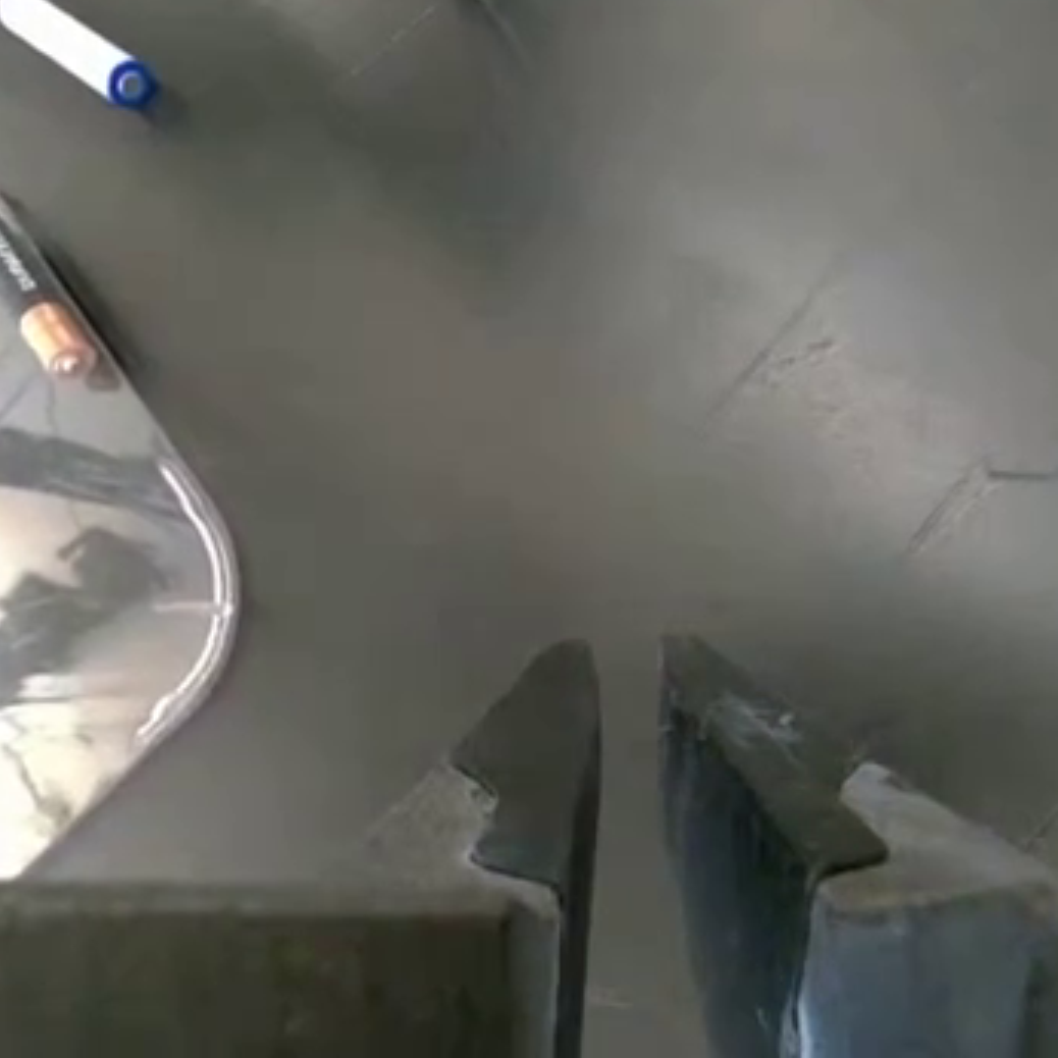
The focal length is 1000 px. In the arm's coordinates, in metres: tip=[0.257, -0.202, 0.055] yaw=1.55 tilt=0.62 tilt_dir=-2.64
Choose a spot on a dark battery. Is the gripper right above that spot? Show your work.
Dark battery: at (25, 288)
Going straight down, the gripper lands at: (698, 682)
Gap right in the picture ≈ -0.141 m
Gap up in the picture ≈ 0.083 m
Picture right, in the arm's axes = (cos(yaw), sin(yaw)) = (cos(1.55), sin(1.55)) = (0.021, 1.000)
Picture up, in the arm's axes = (-sin(yaw), cos(yaw)) = (-1.000, 0.021)
Move = gap right · picture right + gap up · picture up = -0.141 · (0.021, 1.000) + 0.083 · (-1.000, 0.021) = (-0.086, -0.139) m
New position = tip + move = (0.257, -0.202) + (-0.086, -0.139) = (0.171, -0.341) m
Length of the move = √((-0.086)² + (-0.139)²) = 0.163 m
Lined up (within 0.02 m)? 0.163 ≥ 0.02, so no
